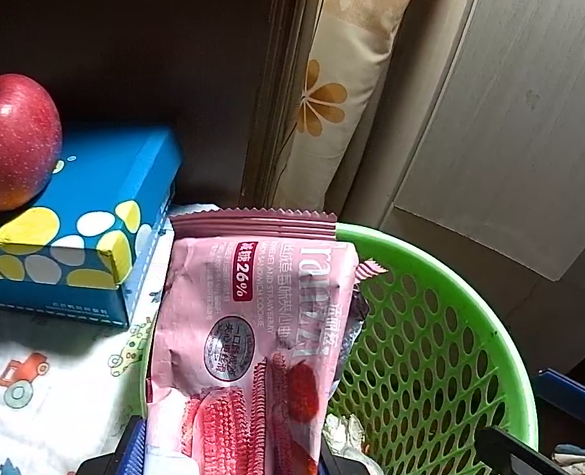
Of point (x=198, y=409) and point (x=32, y=122), which is a longer way from the camera? Reply in plain English.
That would be point (x=32, y=122).
Of point (x=427, y=385) and point (x=234, y=401), which is a longer way from the camera? Reply in plain English.
That would be point (x=427, y=385).
Of point (x=455, y=256) and point (x=127, y=153), which is a longer way from the camera? Reply in plain English.
That would be point (x=455, y=256).
What is the distance between point (x=32, y=122) and point (x=234, y=401), measured point to point? Reply in plain English.
Best guess: 7.9 in.
How far is point (x=117, y=6) from where the picture was taken? Reply in plain English.
It's about 9.9 in away.
Any idea how far point (x=117, y=6) is from point (x=127, y=153)? Reply in plain English.
Roughly 5.0 in.
For the log: distance between point (x=427, y=385) and point (x=455, y=256)? Reply in plain English.
That's roughly 14.5 in.
